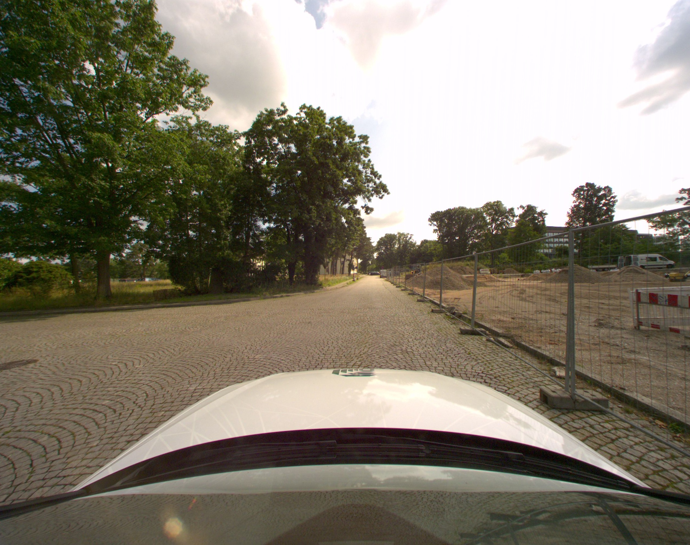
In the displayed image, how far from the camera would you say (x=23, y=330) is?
28.8ft

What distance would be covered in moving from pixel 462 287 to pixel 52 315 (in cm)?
2786

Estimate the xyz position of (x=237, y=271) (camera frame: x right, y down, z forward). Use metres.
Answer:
(-9.52, 0.00, 21.92)

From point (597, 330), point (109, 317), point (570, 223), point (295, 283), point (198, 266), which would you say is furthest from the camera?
point (570, 223)

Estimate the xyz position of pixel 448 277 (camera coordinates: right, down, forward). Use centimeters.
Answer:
(952, 66, 2493)

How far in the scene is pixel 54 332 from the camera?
8.33 meters

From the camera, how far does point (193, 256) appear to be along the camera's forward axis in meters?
20.8

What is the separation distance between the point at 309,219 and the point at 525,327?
1655 cm

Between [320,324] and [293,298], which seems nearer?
[320,324]

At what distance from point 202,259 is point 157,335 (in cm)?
1531

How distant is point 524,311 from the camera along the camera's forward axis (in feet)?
34.7

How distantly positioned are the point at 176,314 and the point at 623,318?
55.6 feet

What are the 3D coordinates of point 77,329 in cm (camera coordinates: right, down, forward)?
(-930, 195, 880)

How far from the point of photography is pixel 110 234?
15.0 meters

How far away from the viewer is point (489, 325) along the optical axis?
7.94 m

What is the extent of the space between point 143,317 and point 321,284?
60.0ft

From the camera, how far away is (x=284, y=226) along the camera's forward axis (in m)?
28.0

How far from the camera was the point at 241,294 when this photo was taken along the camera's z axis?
21.5 metres

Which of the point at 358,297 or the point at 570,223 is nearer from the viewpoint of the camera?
the point at 358,297

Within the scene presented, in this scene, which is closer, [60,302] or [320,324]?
[320,324]

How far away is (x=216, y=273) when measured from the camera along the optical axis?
2294cm

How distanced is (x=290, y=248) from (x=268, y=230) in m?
4.13

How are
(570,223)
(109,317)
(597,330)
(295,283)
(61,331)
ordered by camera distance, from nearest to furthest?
1. (597,330)
2. (61,331)
3. (109,317)
4. (295,283)
5. (570,223)
